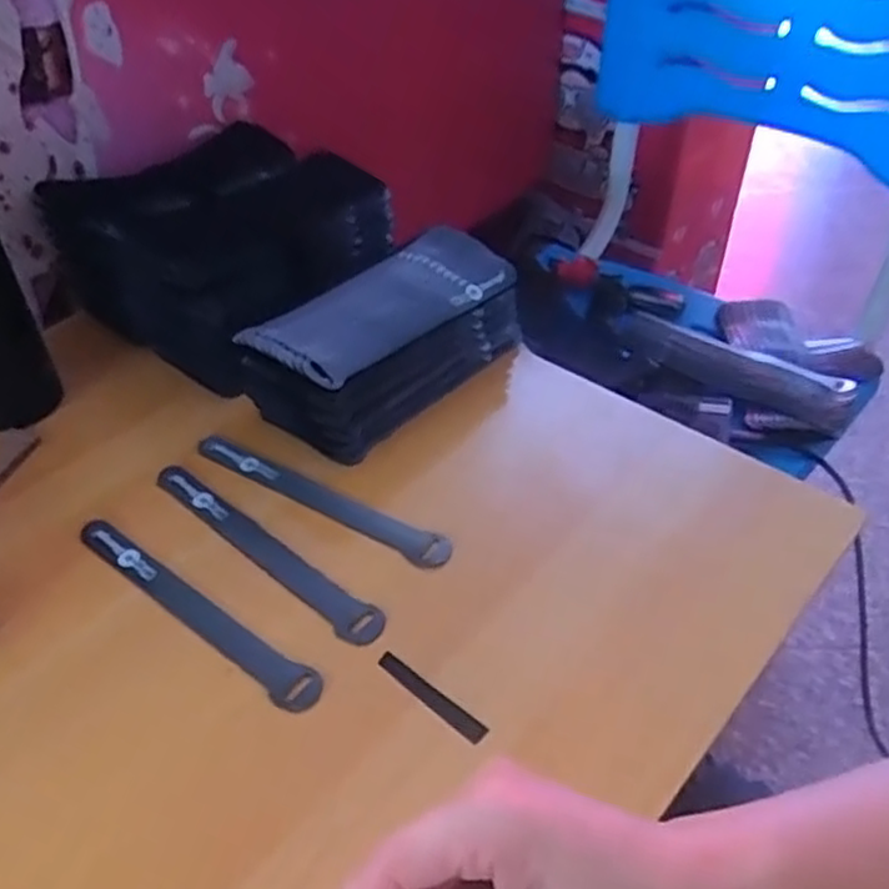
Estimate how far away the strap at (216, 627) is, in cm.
47.5
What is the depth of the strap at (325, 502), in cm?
53.3
